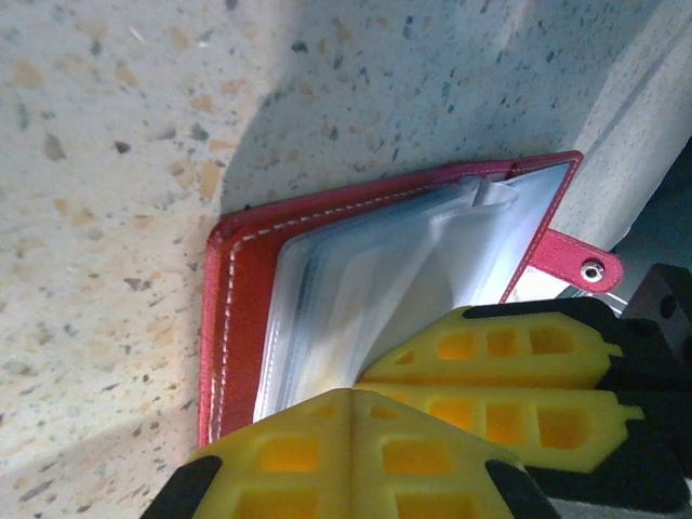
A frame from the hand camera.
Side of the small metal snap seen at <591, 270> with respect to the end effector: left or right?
Right, no doubt.
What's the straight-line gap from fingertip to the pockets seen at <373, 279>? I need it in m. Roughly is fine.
Looks like 0.03 m.
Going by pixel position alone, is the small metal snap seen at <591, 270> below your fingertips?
No.
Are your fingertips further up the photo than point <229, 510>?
Yes.
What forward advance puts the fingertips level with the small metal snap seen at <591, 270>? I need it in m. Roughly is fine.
0.11 m along the approach axis.
